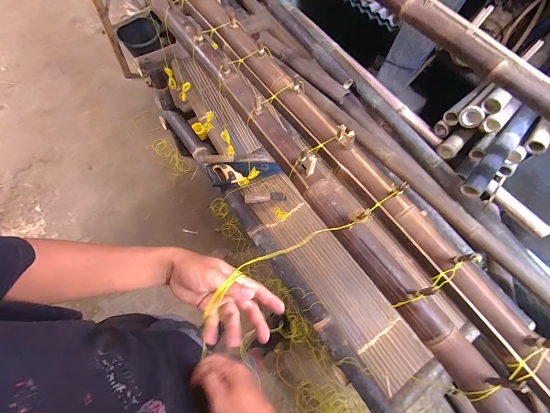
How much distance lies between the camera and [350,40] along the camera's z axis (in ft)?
6.68

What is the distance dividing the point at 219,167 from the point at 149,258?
91.4 centimetres

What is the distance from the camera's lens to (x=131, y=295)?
1146mm

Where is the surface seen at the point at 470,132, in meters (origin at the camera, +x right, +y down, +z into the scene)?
(0.941, -0.357, 1.338)

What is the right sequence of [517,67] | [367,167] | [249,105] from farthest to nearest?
[517,67], [249,105], [367,167]

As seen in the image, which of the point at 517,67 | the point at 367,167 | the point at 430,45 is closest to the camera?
the point at 367,167

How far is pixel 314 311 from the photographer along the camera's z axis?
104.7 centimetres

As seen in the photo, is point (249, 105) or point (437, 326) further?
point (249, 105)

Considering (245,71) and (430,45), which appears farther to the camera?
(430,45)

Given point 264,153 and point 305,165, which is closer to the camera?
point 305,165

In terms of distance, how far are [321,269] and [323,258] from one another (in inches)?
1.76

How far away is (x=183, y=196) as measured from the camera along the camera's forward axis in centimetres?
162.0

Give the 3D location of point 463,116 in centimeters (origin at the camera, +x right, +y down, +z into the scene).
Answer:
(85.8, -41.1, 126.6)

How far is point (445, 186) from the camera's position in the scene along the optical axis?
52.64 inches

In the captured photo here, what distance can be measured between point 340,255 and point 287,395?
2.340ft

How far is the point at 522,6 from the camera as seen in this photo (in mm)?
1431

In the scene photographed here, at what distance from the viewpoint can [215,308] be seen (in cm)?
39.3

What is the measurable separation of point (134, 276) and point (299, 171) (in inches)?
16.69

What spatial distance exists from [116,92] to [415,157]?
1.90m

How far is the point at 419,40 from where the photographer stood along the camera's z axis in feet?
5.47

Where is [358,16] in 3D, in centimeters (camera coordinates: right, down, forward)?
(56.3, -128.5, 187.7)

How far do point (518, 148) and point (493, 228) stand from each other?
14.27 inches

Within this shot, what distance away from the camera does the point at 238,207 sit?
1.22 m
